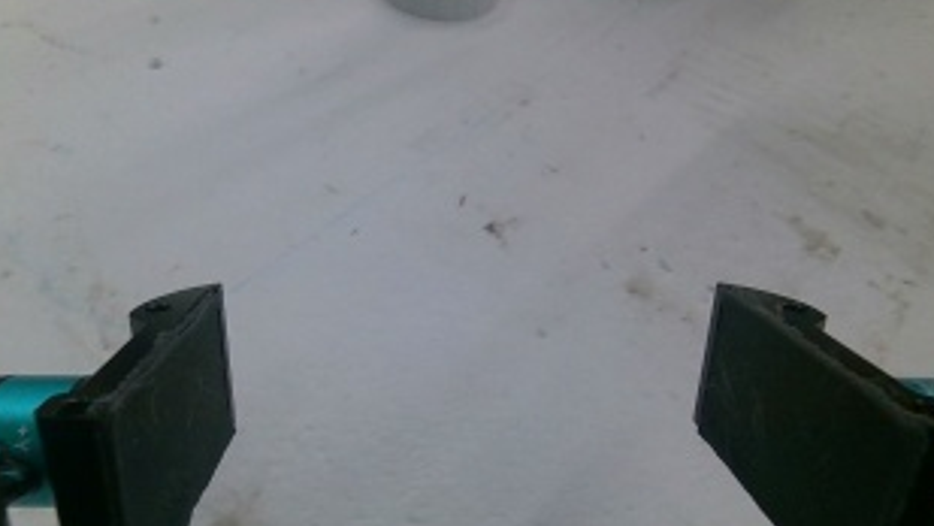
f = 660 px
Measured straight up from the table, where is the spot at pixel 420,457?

0 mm

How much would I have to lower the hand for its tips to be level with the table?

61 mm

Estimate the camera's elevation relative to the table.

152 mm

